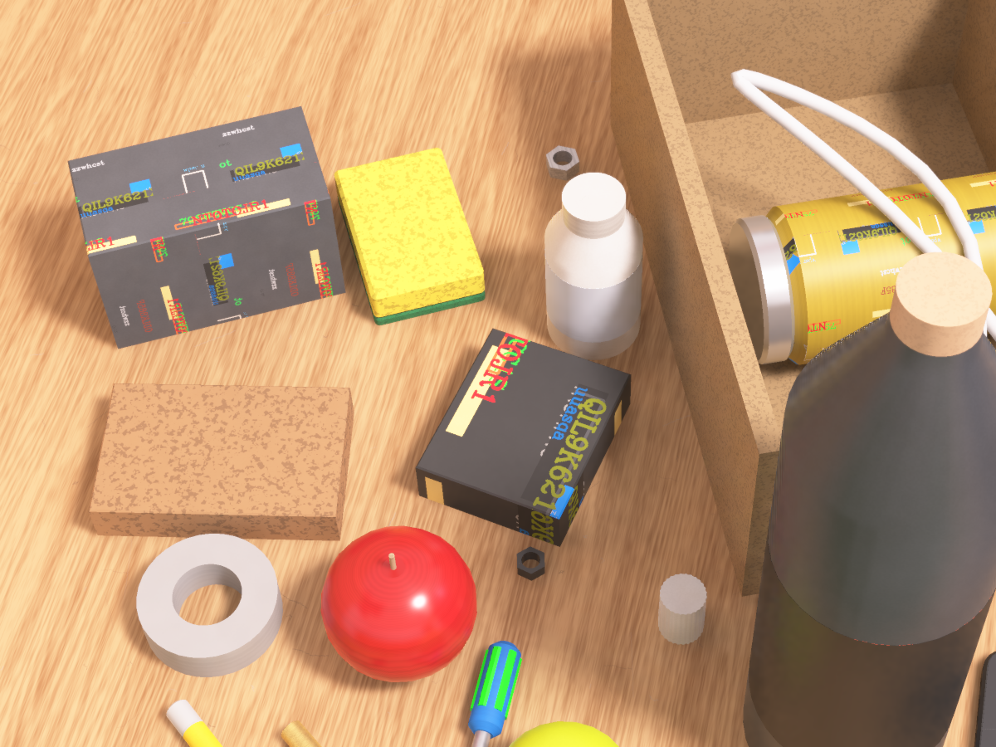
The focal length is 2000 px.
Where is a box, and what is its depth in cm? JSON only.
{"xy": [524, 436], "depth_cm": 94.8}
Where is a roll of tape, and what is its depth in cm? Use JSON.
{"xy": [226, 636], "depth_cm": 90.1}
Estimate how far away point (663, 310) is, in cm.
101.6
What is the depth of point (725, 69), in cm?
106.2
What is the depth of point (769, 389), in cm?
98.7
